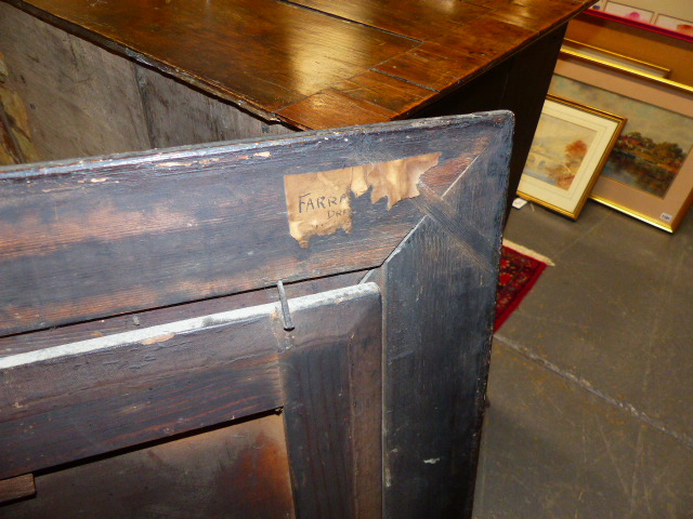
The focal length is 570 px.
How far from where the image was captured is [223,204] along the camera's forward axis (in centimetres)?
53

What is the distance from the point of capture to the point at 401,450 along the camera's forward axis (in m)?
0.74

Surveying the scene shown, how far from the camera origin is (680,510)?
151 centimetres

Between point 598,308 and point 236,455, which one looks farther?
point 598,308

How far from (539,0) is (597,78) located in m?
1.36

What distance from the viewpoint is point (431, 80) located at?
0.89 meters

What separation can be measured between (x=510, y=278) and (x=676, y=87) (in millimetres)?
1005

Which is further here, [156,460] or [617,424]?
[617,424]

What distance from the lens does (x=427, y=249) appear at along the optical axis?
620mm

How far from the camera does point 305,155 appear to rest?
528 mm

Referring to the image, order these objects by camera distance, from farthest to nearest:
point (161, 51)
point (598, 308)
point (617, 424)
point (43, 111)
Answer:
1. point (598, 308)
2. point (617, 424)
3. point (43, 111)
4. point (161, 51)

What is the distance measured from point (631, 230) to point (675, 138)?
1.35 feet

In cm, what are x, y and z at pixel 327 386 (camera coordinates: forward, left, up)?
(65, 2, -14)

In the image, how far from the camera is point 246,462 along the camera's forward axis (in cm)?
70

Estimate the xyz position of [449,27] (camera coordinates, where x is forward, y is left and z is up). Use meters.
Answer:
(1.07, -0.20, 0.44)

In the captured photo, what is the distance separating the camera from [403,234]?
23.7 inches

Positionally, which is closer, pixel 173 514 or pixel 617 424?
pixel 173 514

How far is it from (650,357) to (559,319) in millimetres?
310

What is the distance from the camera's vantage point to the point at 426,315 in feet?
2.16

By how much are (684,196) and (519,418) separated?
1.32m

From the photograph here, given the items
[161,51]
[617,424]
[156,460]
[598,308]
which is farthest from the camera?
[598,308]

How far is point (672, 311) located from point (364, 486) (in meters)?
1.77

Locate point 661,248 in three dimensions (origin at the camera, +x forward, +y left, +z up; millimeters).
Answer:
(2379, -1319, 48)
